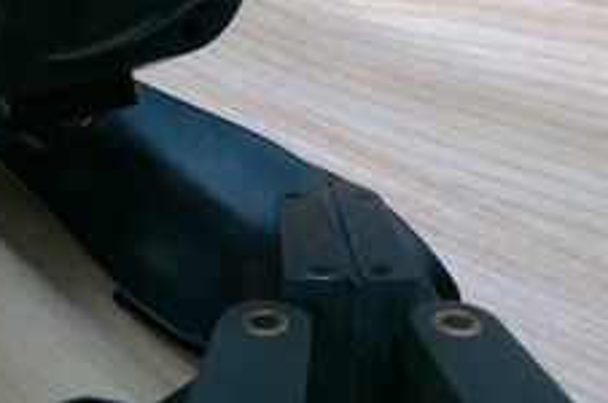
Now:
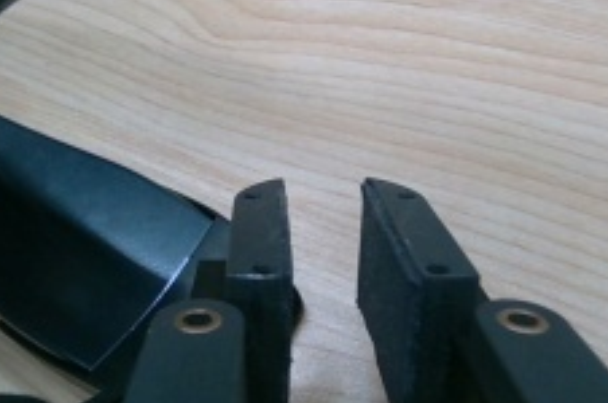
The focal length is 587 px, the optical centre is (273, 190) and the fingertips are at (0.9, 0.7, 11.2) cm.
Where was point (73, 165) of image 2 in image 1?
[198, 127]
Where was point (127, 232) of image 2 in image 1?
[255, 204]
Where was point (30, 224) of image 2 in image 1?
[150, 189]
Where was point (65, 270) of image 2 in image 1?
[189, 242]
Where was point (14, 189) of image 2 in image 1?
[131, 150]
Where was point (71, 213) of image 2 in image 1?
[193, 179]
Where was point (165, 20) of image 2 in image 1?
out of view
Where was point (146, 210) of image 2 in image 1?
[277, 182]
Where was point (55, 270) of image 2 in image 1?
[177, 241]
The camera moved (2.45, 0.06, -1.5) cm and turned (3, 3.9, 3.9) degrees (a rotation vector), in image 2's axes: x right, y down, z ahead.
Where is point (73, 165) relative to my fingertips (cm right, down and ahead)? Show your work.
In image 1: (198, 127)
Lens distortion: small
With the camera's turn undone = (198, 127) rotated by (-3, -3.9, -3.9) degrees = (154, 164)
Shift in x = 154 - 73 = 81 px
Pixels from centre = 154 - 273 = -119 px
Depth = (focal length × move right - pixels from centre × move ahead) / shift = (587 × 2.45 - (-119) × (-1.5)) / 81 = (1438.15 - 178.5) / 81 = 1259.65 / 81 = 15.6 cm
Right of the camera = (x - centre x) × depth / focal length = (73 - 273) × 15.6 / 587 = -5.3 cm
Down from the camera = (y - centre y) × depth / focal length = (165 - 190) × 15.6 / 587 = -0.7 cm
Offset = (right, down, depth) - fingertips = (-5.3, -0.7, 15.6) - (0.9, 0.7, 11.2) = (-6.2, -1.4, 4.4) cm
Between the fingers? no
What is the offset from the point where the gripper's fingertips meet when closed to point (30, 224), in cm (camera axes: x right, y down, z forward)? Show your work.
In image 1: (150, 189)
Lens distortion: small
With the camera's turn undone = (150, 189) rotated by (-3, -3.9, -3.9) degrees = (109, 230)
Shift in x = 109 - 30 = 79 px
Pixels from centre = 109 - 273 = -164 px
Depth = (focal length × move right - pixels from centre × move ahead) / shift = (587 × 2.45 - (-164) × (-1.5)) / 79 = (1438.15 - 246) / 79 = 1192.15 / 79 = 15.1 cm
Right of the camera = (x - centre x) × depth / focal length = (30 - 273) × 15.1 / 587 = -6.3 cm
Down from the camera = (y - centre y) × depth / focal length = (224 - 190) × 15.1 / 587 = 0.9 cm
Offset = (right, down, depth) - fingertips = (-6.3, 0.9, 15.1) - (0.9, 0.7, 11.2) = (-7.2, 0.2, 3.9) cm
Between the fingers? no
